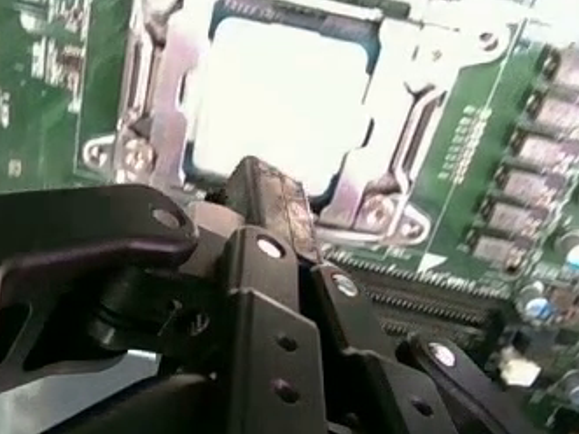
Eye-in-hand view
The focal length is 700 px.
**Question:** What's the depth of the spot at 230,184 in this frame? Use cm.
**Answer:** 16.4

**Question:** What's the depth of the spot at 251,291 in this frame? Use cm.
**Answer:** 10.3

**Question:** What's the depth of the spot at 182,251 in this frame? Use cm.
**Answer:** 11.2

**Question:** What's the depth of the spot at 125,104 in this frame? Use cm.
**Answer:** 18.8

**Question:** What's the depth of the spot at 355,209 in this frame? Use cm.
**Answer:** 20.0

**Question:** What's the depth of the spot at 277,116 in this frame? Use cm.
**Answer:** 18.6

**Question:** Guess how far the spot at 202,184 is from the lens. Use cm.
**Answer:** 19.7

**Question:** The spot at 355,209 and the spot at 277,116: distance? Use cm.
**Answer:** 3.6

